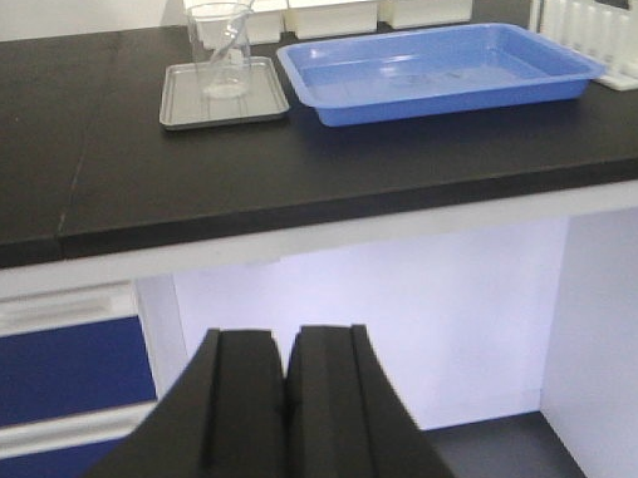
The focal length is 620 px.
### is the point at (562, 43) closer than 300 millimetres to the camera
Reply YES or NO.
NO

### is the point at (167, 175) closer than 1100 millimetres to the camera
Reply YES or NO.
YES

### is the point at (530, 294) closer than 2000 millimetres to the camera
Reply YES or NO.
YES

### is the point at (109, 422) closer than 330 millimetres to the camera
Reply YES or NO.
NO

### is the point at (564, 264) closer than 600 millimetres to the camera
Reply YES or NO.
NO

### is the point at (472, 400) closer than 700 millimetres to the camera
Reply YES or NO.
NO

